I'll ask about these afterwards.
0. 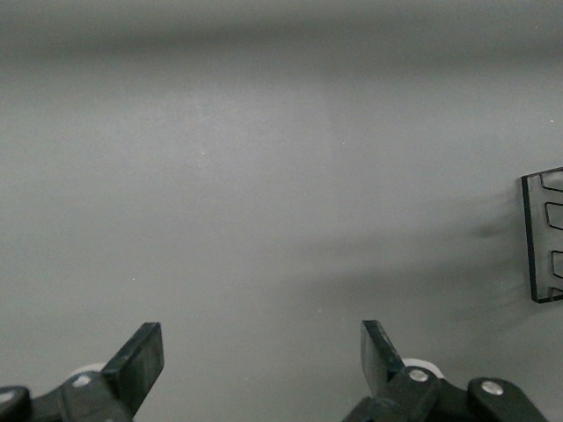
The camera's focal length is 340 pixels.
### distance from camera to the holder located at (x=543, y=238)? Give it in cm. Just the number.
57.8

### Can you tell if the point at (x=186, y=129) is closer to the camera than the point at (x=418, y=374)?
no

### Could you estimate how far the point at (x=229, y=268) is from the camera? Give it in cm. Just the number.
58.0

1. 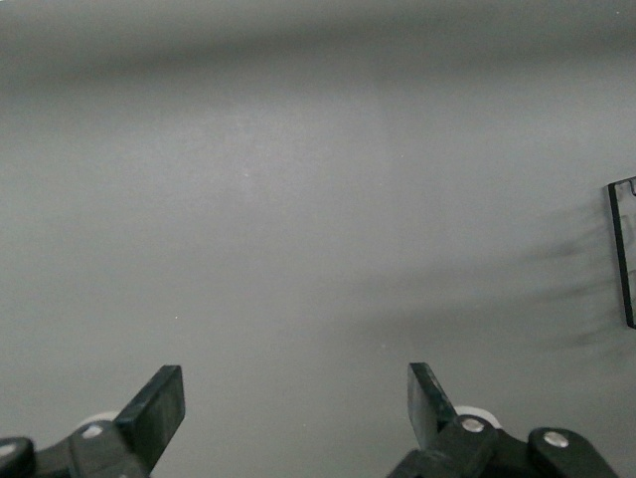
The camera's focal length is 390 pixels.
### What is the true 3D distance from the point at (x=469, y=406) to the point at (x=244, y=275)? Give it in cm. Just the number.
40.6

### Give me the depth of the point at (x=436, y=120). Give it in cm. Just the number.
55.4

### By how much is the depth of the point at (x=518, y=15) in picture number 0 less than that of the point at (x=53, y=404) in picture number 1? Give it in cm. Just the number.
8.5

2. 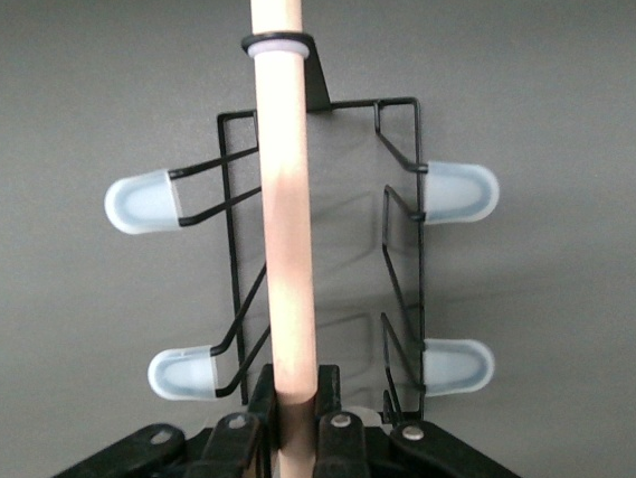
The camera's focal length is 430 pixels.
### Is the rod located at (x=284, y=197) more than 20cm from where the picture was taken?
no

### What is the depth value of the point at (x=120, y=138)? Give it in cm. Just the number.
29.3

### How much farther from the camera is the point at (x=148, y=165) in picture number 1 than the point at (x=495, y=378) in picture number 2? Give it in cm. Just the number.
27.2

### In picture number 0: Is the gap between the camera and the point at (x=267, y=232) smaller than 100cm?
yes

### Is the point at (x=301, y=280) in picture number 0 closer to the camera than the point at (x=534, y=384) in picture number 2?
no

